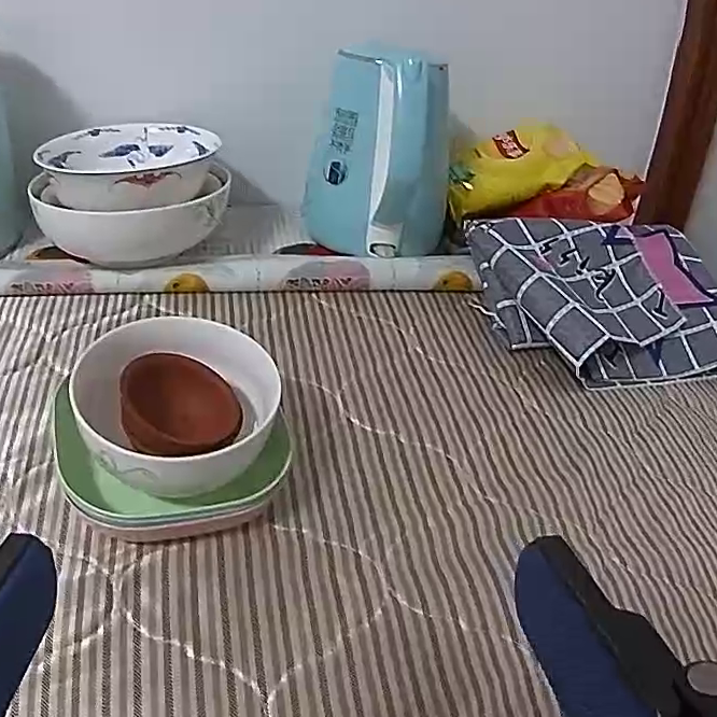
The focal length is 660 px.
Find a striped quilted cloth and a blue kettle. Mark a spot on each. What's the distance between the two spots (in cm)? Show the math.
Striped quilted cloth: pixel (351, 642), depth ≈ 33.2 cm
Blue kettle: pixel (383, 157), depth ≈ 56.9 cm
Difference across the image ≈ 33.9 cm
Depth difference = 56.9 - 33.2 = 23.7 cm
Distance = √(difference across the image² + depth difference²) = √(33.9² + 23.7²) = 41.4 cm
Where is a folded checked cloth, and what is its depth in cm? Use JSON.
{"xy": [609, 297], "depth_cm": 56.6}
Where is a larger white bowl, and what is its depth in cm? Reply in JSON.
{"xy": [130, 233], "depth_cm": 54.1}
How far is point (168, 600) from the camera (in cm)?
34.5
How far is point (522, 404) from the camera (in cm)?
50.1
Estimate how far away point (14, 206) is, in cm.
62.1
